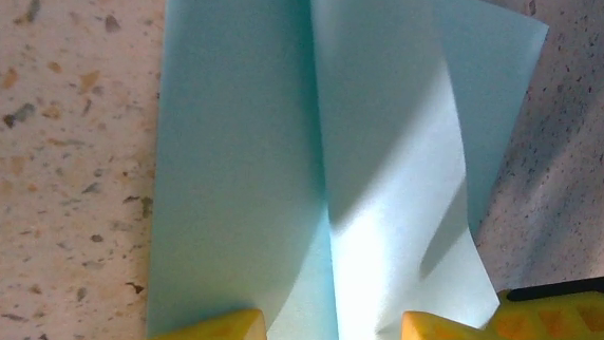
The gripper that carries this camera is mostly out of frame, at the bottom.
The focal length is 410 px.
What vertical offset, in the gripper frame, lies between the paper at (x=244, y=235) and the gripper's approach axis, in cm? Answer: up 2.6
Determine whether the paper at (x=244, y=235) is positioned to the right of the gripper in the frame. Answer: no
